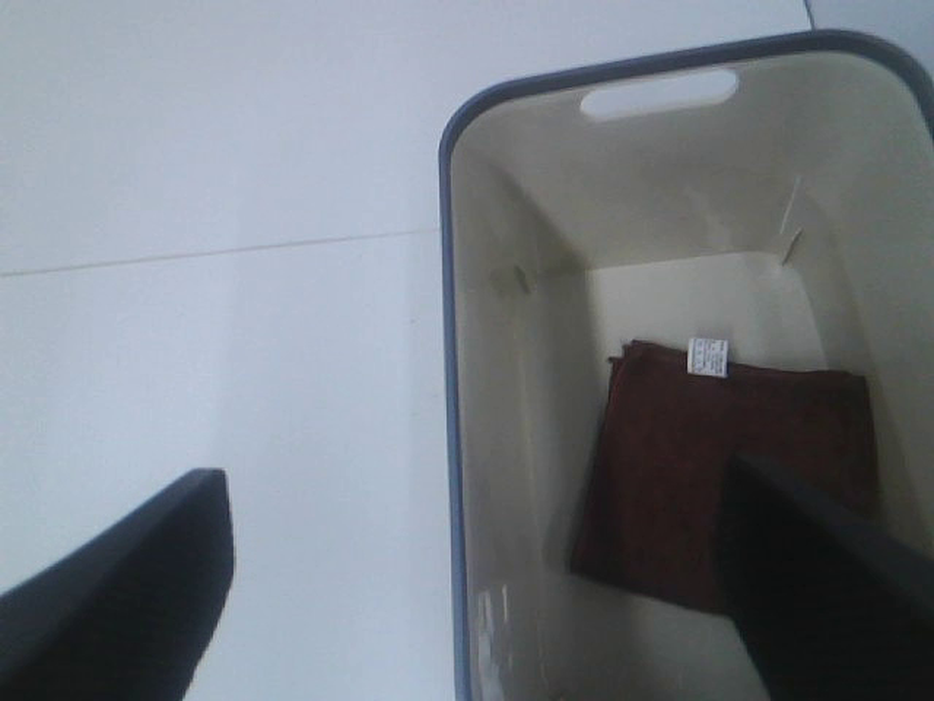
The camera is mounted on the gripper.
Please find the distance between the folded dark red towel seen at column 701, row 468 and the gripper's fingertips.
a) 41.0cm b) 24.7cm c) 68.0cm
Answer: a) 41.0cm
